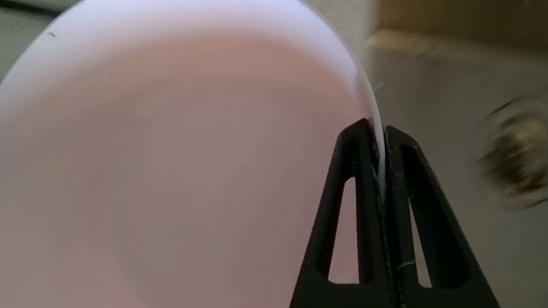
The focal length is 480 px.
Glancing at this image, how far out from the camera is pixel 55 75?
0.179m

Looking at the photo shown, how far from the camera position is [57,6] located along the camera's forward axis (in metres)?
0.285

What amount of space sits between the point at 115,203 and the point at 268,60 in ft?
0.272

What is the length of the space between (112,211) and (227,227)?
4.5 centimetres

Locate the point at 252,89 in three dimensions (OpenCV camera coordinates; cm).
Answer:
(-0.7, -2.4, 18.2)

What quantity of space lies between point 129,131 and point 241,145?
43 mm

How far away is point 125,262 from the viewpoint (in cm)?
20.0

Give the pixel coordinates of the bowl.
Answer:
[164,189]

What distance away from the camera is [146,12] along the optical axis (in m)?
0.172

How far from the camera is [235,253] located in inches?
7.61

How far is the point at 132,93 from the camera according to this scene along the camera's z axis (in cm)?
18.8

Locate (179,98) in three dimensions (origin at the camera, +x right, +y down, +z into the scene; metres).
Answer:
(-0.035, -0.021, 0.188)

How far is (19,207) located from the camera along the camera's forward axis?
0.591 feet

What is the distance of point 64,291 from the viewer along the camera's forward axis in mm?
185

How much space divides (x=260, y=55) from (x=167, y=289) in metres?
0.101
